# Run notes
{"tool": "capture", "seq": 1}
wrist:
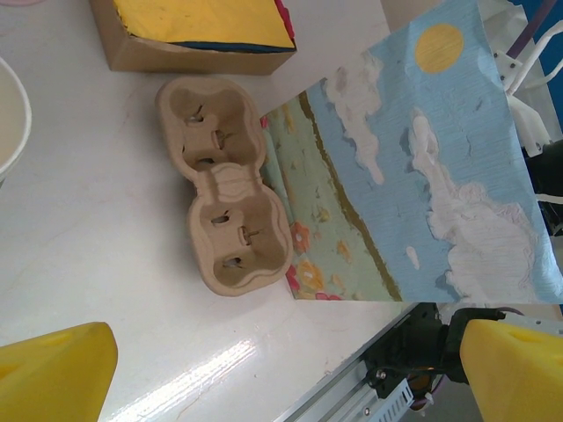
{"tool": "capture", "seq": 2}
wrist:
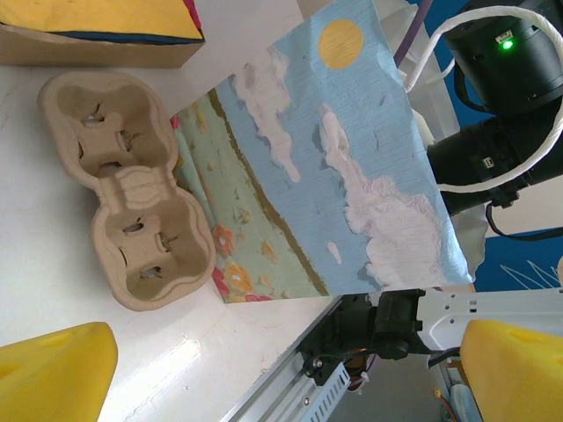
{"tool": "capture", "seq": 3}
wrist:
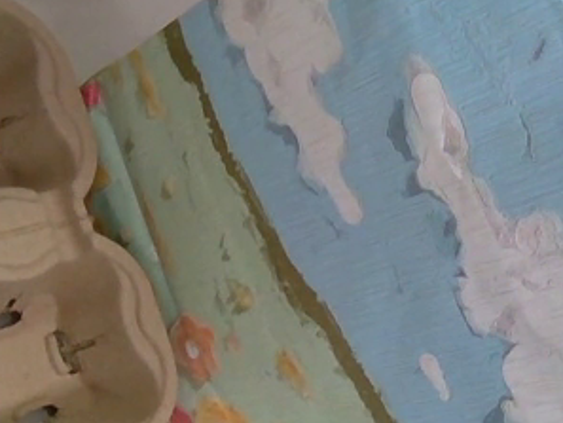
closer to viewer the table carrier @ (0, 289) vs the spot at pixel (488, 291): The spot at pixel (488, 291)
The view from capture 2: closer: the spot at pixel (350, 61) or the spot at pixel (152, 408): The spot at pixel (350, 61)
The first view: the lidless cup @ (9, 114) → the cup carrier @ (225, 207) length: 19.0 cm
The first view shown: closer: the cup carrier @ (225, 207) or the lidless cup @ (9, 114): The lidless cup
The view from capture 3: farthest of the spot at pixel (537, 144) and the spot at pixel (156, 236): The spot at pixel (156, 236)
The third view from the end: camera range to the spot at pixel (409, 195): 25.7 cm
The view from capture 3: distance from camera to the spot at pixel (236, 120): 29.4 cm
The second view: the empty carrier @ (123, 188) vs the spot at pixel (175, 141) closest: The empty carrier @ (123, 188)
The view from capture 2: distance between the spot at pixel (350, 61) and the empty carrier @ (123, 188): 20.7 cm
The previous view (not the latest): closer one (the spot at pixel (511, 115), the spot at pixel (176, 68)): The spot at pixel (511, 115)
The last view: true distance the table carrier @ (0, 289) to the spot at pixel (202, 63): 12.3 cm
